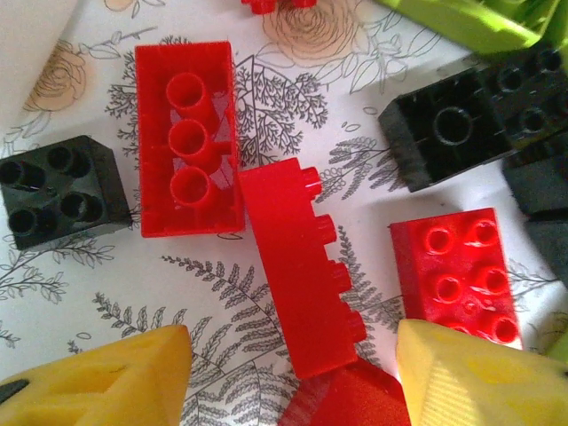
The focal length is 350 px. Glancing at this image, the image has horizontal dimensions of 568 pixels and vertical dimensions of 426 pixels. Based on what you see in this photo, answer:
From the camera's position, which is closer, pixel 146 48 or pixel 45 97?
pixel 146 48

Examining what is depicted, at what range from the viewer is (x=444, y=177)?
0.383 feet

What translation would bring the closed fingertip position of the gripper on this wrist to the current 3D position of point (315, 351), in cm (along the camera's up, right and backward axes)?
(-0.5, 0.6, -0.6)

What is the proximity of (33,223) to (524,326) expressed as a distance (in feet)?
0.60

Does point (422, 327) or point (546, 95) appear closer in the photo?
point (422, 327)

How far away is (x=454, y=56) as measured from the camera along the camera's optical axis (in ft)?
0.47

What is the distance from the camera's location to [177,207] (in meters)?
0.12

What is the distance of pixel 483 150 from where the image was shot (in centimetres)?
11.7

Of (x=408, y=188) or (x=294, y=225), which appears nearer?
(x=294, y=225)

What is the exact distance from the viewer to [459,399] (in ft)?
0.20

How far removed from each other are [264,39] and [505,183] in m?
0.11

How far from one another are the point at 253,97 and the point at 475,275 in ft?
0.34

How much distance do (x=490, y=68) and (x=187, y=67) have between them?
0.10 metres

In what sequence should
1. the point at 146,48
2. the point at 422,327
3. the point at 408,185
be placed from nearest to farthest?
the point at 422,327
the point at 146,48
the point at 408,185

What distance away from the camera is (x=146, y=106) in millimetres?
113

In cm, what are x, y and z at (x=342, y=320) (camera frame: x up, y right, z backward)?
(-3.1, 1.6, -10.1)

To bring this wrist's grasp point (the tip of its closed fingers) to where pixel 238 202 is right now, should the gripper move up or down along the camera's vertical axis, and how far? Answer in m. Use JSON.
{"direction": "up", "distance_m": 0.038}

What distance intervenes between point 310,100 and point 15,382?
123 mm

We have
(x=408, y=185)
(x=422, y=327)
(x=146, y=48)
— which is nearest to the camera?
(x=422, y=327)

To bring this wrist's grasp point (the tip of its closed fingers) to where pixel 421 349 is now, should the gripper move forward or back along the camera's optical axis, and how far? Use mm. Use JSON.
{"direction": "back", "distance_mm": 17}

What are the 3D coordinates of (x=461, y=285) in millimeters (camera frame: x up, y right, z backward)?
(-23, 57, -111)

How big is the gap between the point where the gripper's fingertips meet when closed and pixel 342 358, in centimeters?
1.7

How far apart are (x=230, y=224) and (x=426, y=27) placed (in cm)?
11.5

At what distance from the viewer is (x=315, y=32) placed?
0.461 feet

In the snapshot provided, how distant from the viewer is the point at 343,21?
0.14 metres

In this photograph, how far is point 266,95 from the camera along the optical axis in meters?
0.14

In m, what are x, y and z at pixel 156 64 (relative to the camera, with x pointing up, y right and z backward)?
(0.049, -0.043, -0.114)
